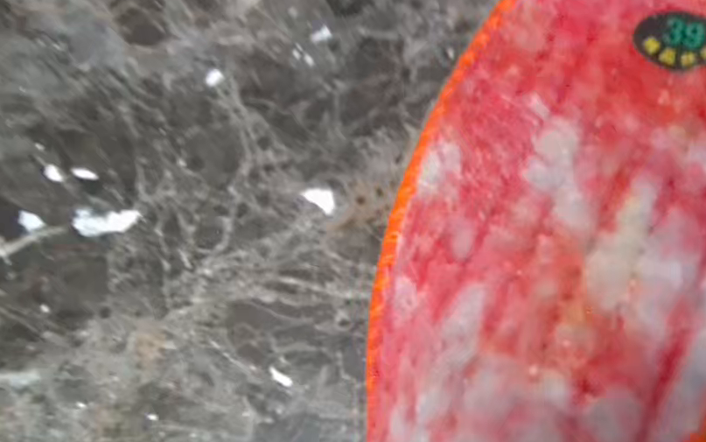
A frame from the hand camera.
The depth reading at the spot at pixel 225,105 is 159 mm.
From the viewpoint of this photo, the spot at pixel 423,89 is 139 mm away.
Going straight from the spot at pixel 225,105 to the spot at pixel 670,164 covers 107 mm.
